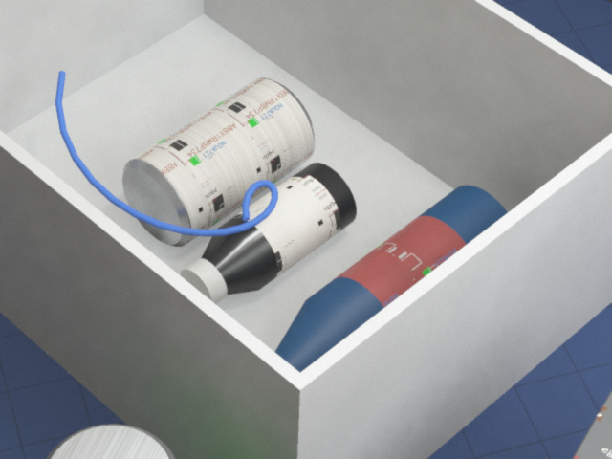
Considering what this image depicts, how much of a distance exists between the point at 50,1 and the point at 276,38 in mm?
174

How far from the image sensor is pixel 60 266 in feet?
3.36

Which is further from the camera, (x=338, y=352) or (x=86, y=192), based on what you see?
(x=86, y=192)

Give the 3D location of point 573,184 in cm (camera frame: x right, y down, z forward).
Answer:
(15.1, -2.6, 99.7)

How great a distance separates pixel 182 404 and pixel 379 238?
237mm

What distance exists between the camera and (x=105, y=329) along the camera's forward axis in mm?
1025

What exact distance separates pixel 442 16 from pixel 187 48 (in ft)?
0.83

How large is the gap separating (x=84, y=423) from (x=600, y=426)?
33.6cm

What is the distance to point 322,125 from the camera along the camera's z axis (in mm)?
1256

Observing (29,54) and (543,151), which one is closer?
(543,151)

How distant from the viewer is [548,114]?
1101 millimetres

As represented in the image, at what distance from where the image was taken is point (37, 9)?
3.916ft

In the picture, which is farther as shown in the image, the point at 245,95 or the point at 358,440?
the point at 245,95

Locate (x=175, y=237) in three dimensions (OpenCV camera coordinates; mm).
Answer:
(-85, 5, 1151)

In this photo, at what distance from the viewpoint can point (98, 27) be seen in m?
1.25

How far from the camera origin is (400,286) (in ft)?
3.54

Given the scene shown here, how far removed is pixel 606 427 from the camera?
0.90 m
